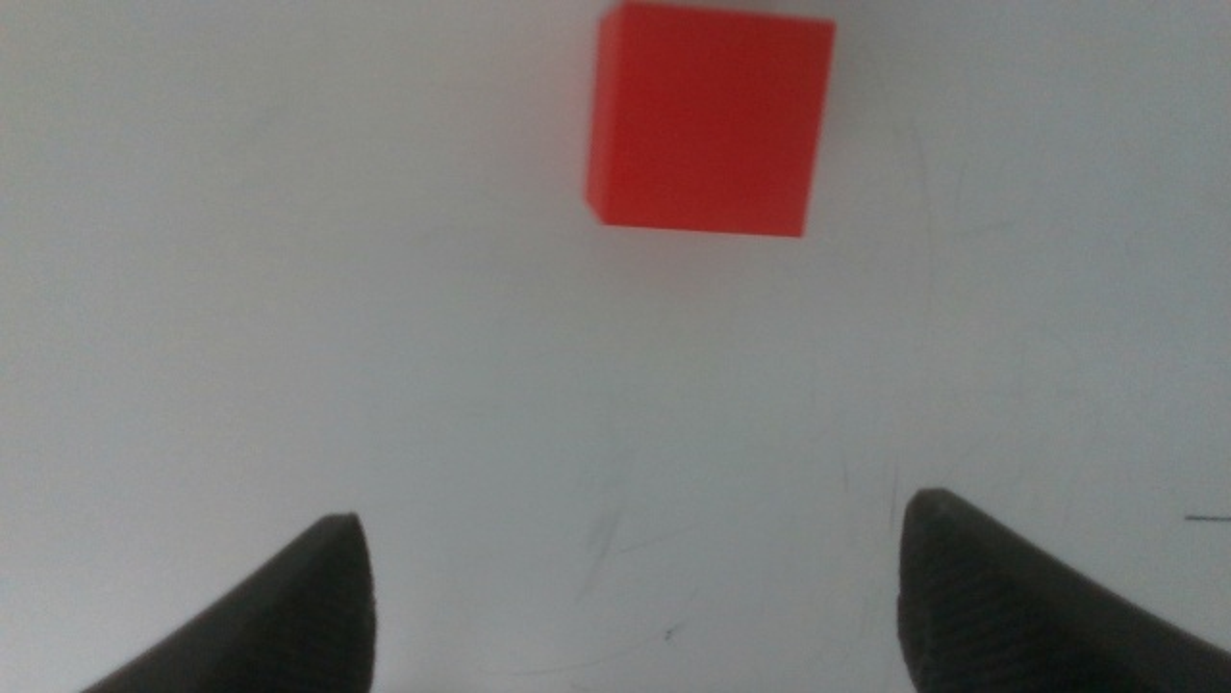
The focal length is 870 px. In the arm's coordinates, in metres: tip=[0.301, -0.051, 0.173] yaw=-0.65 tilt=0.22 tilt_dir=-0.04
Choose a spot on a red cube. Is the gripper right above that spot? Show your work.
Red cube: pixel (712, 118)
Spot straight below the gripper: (541, 338)
Error right in the image: about 0.038 m
Error up in the image: about 0.062 m
Image right, in the arm's axes = (cos(yaw), sin(yaw)) = (cos(-0.65), sin(-0.65)) = (0.796, -0.605)
Image up, in the arm's axes = (-sin(yaw), cos(yaw)) = (0.605, 0.796)
Move = error right * image right + error up * image up = 0.038 * (0.796, -0.605) + 0.062 * (0.605, 0.796) = (0.068, 0.026) m
Goal = tip + move = (0.301, -0.051) + (0.068, 0.026) = (0.369, -0.025) m
Distance to move = sqrt(0.068^2 + 0.026^2) = 0.073 m
Lined up (within 0.02 m)? 0.073 >= 0.02, so no
